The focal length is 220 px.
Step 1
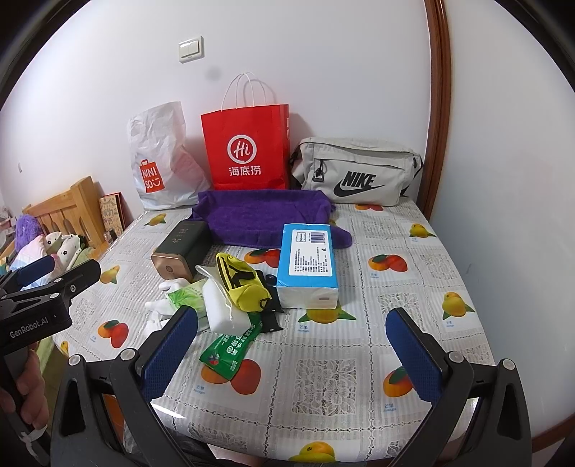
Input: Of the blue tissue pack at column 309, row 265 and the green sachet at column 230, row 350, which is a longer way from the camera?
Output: the blue tissue pack
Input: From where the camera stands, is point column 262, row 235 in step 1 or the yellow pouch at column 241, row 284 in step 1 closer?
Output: the yellow pouch at column 241, row 284 in step 1
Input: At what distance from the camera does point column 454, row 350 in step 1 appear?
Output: ~10 inches
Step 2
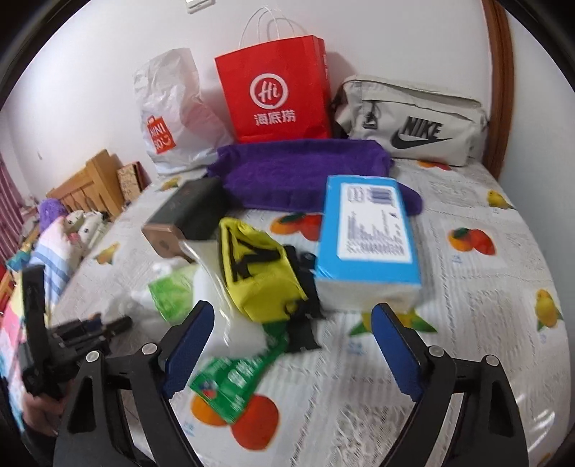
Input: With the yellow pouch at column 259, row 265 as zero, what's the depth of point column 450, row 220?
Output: ~3 inches
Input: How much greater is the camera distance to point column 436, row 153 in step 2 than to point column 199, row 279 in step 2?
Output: ~8 inches
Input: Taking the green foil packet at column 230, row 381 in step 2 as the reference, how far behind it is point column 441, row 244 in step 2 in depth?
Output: ~3 inches
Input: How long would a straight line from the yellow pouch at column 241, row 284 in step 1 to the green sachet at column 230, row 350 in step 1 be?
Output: ~4 inches
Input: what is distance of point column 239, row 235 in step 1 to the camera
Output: ~18 inches
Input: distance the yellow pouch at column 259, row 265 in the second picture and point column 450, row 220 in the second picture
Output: ~11 inches
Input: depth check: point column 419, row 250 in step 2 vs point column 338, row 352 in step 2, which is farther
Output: point column 419, row 250 in step 2
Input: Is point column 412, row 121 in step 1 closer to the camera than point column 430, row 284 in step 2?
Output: no
